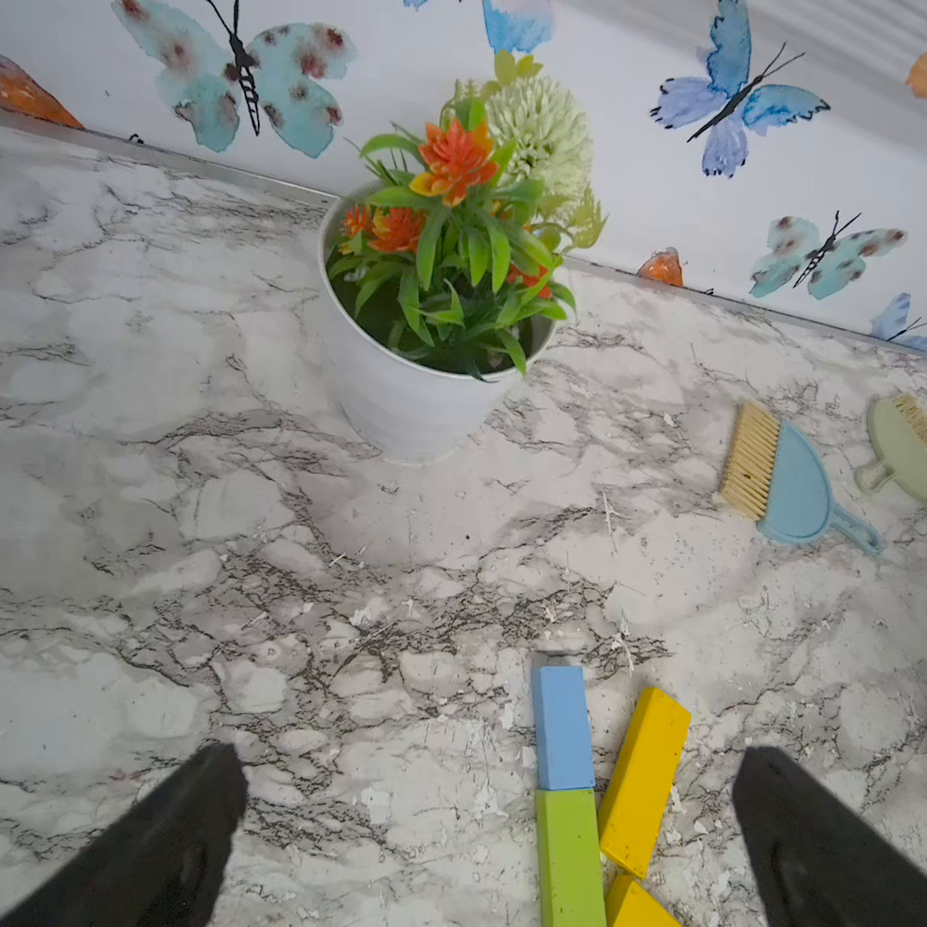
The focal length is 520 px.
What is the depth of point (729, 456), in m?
0.45
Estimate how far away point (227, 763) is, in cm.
9.2
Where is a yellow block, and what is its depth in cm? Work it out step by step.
Pixel: (629, 819)
Endpoints: (614, 773), (670, 790)
Size in pixels = sqrt((670 - 614)^2 + (790 - 773)^2) = 59 px
True size: about 3.4 cm
Distance = focal length * true size / size in pixels = 520 * 3.4 / 59 = 30.0 cm
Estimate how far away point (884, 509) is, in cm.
48.4
